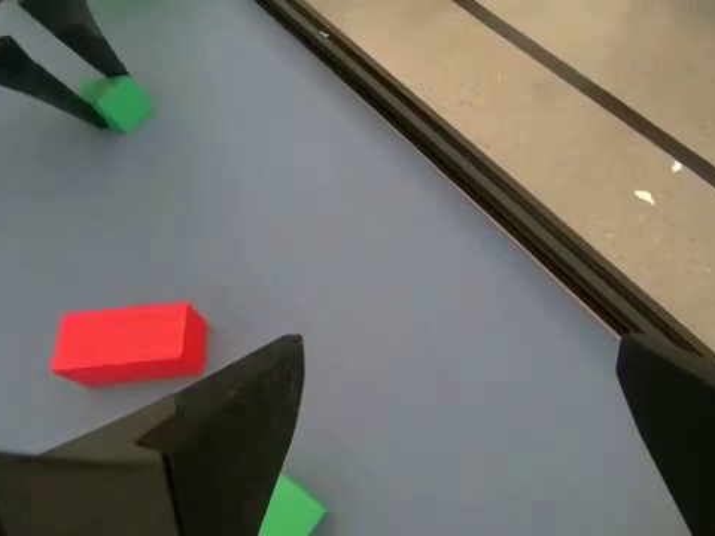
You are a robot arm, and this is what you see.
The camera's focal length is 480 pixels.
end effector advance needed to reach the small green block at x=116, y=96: 247 mm
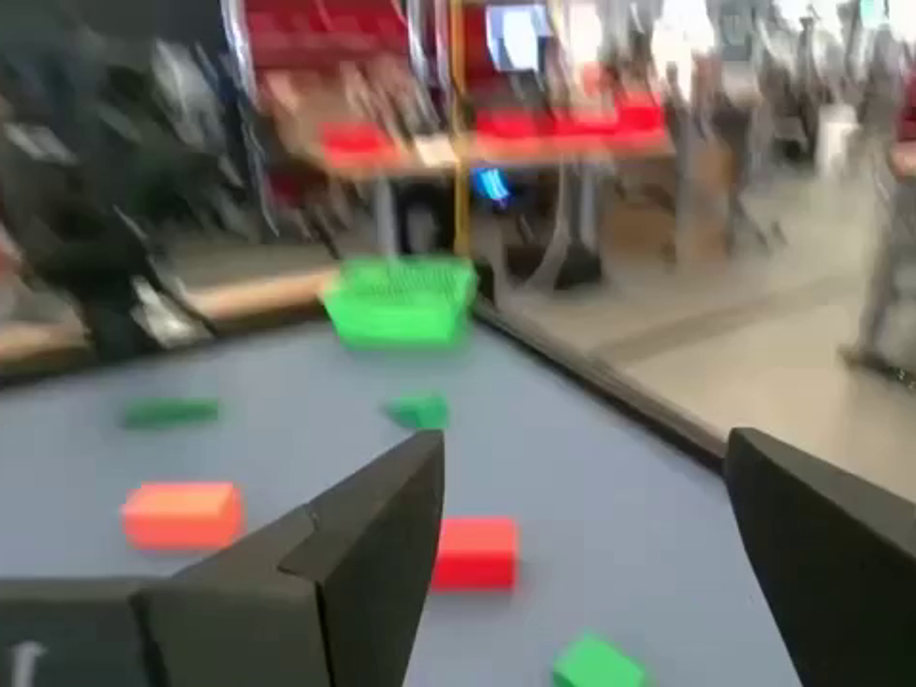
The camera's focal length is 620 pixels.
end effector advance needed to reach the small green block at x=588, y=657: 130 mm
